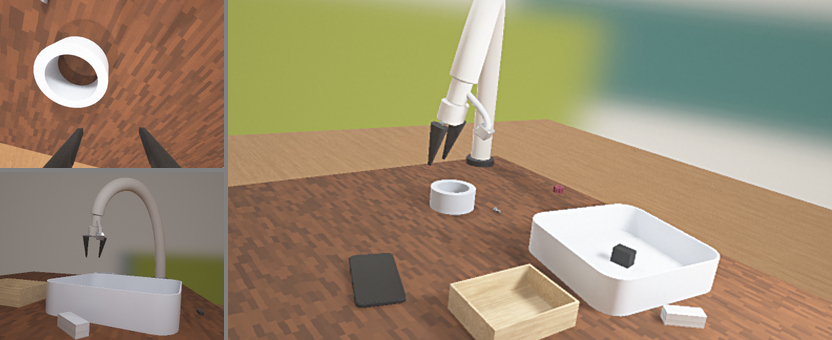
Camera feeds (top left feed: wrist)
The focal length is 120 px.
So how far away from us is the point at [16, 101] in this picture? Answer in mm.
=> Around 250 mm.
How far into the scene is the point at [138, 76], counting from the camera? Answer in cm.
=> Looks like 22.2 cm.
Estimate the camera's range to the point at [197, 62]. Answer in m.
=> Depth: 0.209 m.
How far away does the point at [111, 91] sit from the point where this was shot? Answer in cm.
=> Its depth is about 23.8 cm.
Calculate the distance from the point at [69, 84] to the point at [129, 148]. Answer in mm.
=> Best guess: 255 mm.
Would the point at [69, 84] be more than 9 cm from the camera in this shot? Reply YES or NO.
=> YES.
